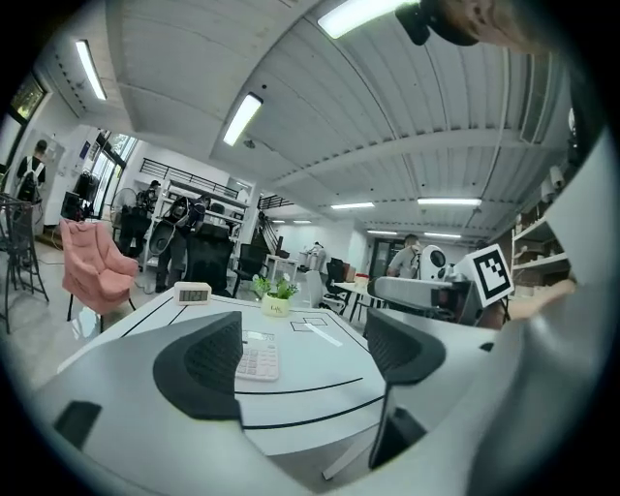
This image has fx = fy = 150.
Estimate the real-world distance between the surface at (318, 200) and the calculator at (257, 356). [metres] Reply in plain English.
=> Around 4.66 m, point to point.
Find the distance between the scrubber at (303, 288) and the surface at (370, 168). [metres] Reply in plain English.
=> I can't find the scrubber in this picture.
How much is the distance from the surface at (208, 125) to the surface at (309, 142) in metres? Reply in plain English.
=> I get 1.81 m.
When you look at this photo, can you tell me which of the two, the surface at (176, 290) or the surface at (342, 322), is positioned farther away from the camera that took it? Reply in plain English.
=> That's the surface at (342, 322).
